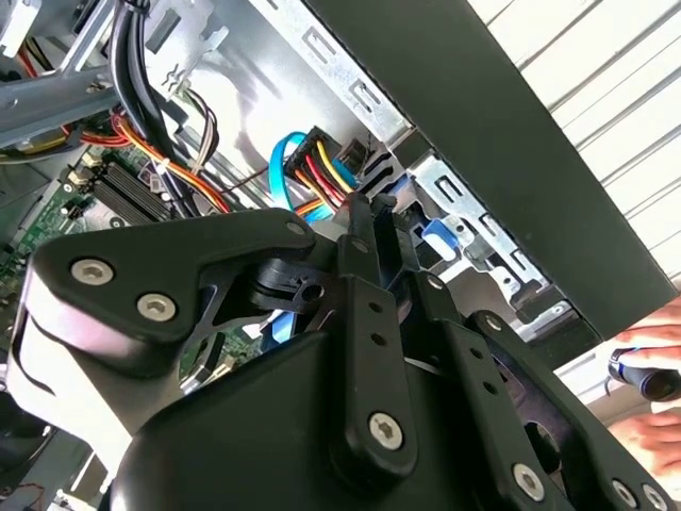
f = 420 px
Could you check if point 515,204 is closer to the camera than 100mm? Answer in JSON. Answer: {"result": false}
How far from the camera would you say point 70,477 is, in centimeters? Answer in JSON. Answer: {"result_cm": 35.7}
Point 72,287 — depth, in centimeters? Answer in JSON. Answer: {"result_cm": 6.6}
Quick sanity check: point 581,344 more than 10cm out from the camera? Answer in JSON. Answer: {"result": true}
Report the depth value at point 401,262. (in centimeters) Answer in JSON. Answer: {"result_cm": 13.3}
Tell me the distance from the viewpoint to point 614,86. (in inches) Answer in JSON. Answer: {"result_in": 11.9}
